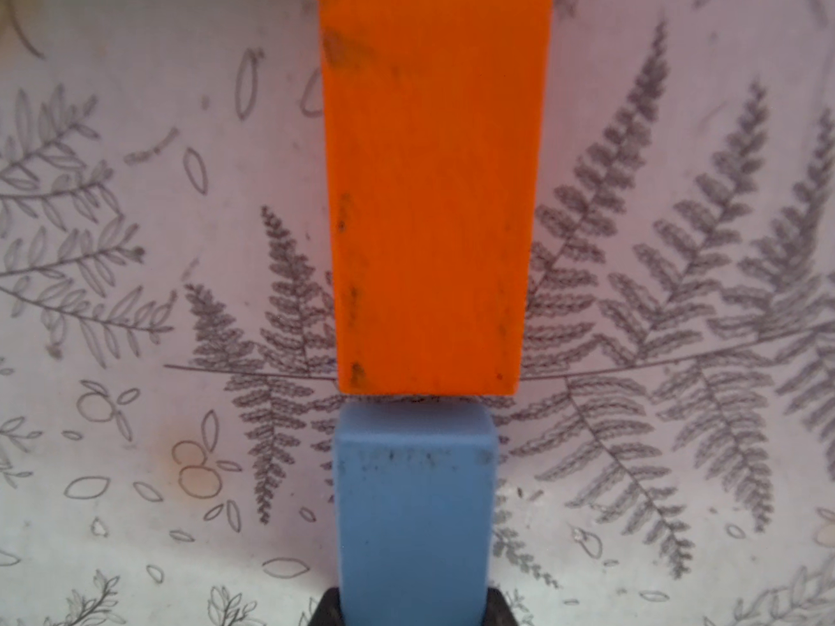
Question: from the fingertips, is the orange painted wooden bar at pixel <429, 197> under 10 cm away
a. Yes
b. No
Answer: a

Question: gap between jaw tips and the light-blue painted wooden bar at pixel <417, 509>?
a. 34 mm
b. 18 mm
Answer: a

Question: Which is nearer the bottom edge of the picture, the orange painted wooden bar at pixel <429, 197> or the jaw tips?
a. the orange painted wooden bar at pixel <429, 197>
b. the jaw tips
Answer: b

